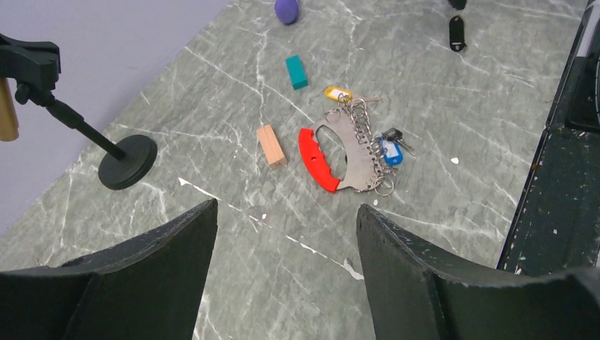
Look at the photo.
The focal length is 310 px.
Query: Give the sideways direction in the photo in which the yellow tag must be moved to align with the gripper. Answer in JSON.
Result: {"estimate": "left"}
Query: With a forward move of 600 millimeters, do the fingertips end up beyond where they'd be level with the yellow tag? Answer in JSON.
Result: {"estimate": true}
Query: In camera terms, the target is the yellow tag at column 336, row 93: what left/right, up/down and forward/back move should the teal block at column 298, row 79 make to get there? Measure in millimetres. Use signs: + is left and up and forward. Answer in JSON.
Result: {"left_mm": -58, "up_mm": -32, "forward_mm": -32}
